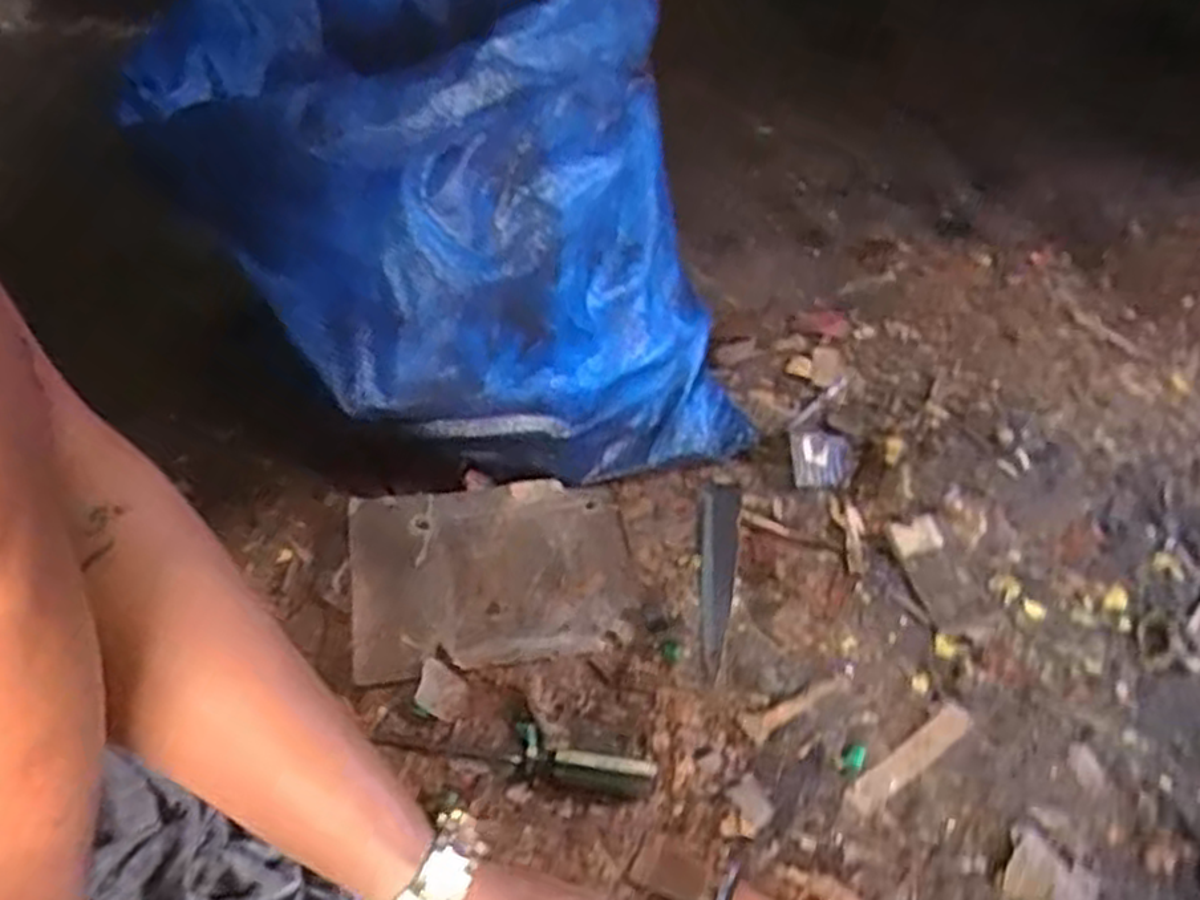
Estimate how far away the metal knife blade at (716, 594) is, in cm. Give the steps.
Opposite edges: (721, 483), (711, 681)
True span across the line of sight ~ 15.3 cm
Apparent span = sqrt((721 - 711)**2 + (681 - 483)**2) = 198 px
Focal length ~ 950 px
Distance = focal length * true span / apparent span = 950 * 15.3 / 198 = 73.4 cm
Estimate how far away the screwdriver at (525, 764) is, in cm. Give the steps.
Opposite edges: (379, 733), (642, 798)
True span across the line of sight ~ 17.7 cm
Apparent span = sqrt((642 - 379)**2 + (798 - 733)**2) = 271 px
Distance = focal length * true span / apparent span = 950 * 17.7 / 271 = 62.0 cm
